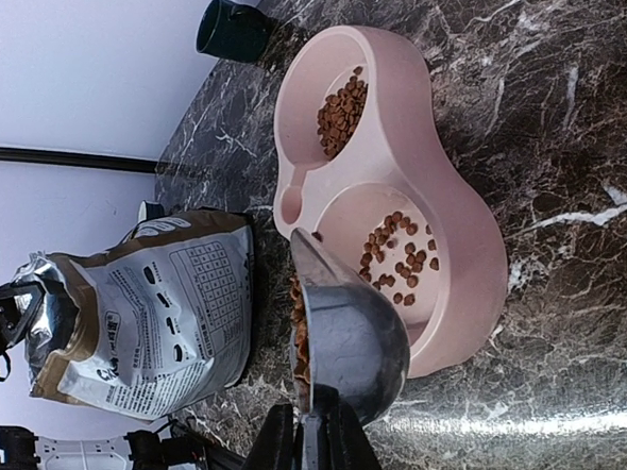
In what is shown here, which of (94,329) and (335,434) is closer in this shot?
(335,434)

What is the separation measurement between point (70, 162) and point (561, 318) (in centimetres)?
111.8

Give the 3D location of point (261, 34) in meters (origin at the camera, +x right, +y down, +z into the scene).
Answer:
(-0.073, -0.285, 0.462)

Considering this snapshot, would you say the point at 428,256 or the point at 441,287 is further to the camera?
the point at 428,256

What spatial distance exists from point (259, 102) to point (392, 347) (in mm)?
452

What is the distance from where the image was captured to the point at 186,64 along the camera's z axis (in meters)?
0.670

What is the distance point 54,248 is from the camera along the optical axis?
79.8 cm

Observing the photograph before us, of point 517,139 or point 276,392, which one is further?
point 276,392

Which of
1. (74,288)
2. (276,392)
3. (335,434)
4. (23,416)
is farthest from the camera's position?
(23,416)

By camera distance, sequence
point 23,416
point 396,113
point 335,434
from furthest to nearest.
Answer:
1. point 23,416
2. point 396,113
3. point 335,434

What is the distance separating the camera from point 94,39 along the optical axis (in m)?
0.539

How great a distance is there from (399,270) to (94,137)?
0.912 m

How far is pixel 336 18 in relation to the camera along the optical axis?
1.163ft

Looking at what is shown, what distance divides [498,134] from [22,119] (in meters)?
0.995

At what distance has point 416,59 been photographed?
0.260 m

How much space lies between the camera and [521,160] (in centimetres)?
20.3

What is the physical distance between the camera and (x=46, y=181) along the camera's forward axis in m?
0.826

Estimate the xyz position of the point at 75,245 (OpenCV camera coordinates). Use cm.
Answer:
(-63.8, 2.7, 83.7)

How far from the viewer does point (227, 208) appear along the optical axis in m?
0.543

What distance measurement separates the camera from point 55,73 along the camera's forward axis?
1.920ft

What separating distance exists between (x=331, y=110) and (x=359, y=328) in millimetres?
267

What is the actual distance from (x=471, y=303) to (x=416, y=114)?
13.9 centimetres

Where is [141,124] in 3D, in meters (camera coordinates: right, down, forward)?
(-0.440, -0.282, 0.836)
